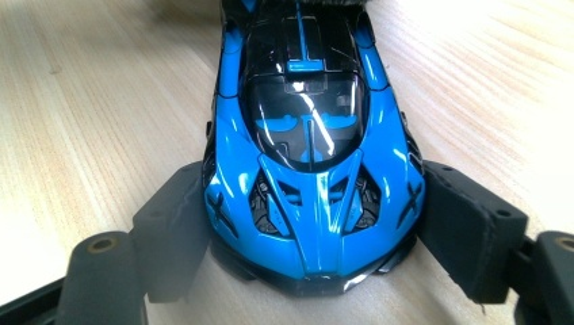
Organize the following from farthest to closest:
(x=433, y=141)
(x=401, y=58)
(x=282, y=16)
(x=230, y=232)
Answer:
(x=401, y=58), (x=433, y=141), (x=282, y=16), (x=230, y=232)

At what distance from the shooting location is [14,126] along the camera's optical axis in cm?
12.8

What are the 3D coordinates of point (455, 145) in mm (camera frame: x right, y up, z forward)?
(70, 7, 121)

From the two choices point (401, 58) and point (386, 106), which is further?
point (401, 58)

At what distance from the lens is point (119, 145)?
0.402 feet

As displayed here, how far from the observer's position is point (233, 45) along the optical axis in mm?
102

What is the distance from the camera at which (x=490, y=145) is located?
120 millimetres

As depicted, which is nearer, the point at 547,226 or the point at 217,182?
the point at 217,182

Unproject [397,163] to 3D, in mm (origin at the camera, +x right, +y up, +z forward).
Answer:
(30, 0, 79)

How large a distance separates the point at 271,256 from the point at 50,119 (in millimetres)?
124

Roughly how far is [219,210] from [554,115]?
5.79 inches

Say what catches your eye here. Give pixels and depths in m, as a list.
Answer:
- car [312,156]: 0.080 m

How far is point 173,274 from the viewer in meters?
0.066

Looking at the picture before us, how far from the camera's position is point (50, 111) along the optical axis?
0.435ft

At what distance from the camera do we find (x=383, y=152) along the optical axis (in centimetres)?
8.1

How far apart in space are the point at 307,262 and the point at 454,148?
8.5 cm

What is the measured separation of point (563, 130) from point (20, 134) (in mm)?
231

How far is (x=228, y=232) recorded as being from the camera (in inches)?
2.94
